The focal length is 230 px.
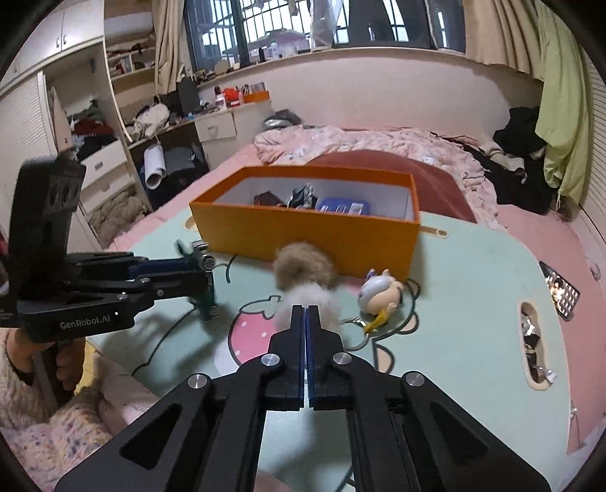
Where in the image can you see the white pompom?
(307, 303)

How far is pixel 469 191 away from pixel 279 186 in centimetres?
63.8

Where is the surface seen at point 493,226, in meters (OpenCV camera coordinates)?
(0.487, -0.067, 0.435)

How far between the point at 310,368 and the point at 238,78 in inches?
77.77

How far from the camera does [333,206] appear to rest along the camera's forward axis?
0.301 meters

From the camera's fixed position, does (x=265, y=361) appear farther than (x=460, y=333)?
No

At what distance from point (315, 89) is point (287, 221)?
1.446 meters

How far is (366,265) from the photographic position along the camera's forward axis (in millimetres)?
218

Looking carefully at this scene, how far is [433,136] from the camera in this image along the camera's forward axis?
0.961m

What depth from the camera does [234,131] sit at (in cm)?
128.2

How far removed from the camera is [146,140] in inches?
57.53

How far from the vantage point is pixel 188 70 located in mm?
1457

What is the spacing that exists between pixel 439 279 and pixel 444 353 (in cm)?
8.9

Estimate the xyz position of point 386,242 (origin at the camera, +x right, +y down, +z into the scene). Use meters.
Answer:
(0.076, -0.010, 0.196)

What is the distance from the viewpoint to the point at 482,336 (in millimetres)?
146

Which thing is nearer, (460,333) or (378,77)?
(460,333)

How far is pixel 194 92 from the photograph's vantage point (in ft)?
5.073
